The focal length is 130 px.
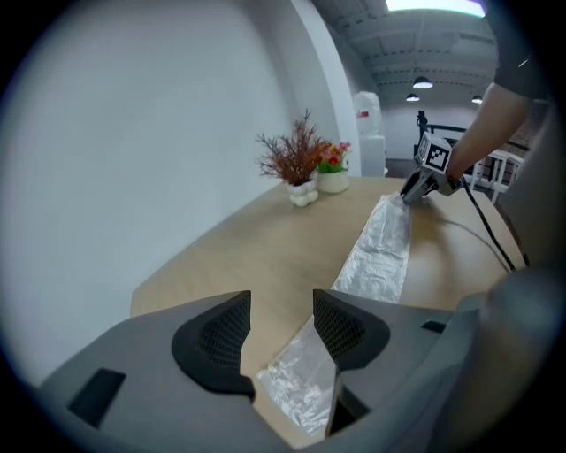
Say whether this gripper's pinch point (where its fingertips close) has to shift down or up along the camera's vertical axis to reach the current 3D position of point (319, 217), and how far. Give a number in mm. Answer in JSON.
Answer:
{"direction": "up", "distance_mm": 74}

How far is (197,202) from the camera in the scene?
0.52m

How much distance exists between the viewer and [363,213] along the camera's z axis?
1.123 ft

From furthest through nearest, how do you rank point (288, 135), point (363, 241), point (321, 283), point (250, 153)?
point (288, 135) → point (250, 153) → point (363, 241) → point (321, 283)

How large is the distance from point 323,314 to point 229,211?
2.051 feet

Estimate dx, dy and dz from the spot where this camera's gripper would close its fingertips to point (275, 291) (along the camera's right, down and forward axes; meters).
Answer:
(-0.018, 0.074, 0.127)

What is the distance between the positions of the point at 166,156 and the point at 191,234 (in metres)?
0.34

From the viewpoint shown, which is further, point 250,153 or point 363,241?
point 250,153

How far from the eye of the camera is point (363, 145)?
116.8 centimetres

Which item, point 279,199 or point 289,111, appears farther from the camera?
point 289,111

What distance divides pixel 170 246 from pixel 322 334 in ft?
2.06

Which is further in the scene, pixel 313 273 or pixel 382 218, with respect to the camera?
pixel 382 218

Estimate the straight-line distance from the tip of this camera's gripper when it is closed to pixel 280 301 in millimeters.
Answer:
137

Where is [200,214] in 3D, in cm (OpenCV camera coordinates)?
(-35.2, -4.2, 53.6)

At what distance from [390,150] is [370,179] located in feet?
11.82

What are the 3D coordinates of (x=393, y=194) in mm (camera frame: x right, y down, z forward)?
(380, -100, 365)

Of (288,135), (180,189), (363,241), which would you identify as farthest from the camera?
(288,135)

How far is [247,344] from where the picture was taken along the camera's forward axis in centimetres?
16.5

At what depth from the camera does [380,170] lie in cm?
123.8

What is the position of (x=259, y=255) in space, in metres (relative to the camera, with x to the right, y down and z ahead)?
(-0.054, 0.080, 0.335)

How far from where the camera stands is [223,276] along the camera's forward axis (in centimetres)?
30.8

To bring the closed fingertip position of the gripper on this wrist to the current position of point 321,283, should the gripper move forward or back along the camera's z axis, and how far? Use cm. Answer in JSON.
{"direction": "forward", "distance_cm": 11.2}

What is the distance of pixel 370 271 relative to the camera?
0.676 ft

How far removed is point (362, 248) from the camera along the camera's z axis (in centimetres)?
25.4

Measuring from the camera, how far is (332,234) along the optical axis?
0.32m

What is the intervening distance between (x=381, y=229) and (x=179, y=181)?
698mm

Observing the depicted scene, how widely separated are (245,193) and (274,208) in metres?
0.23
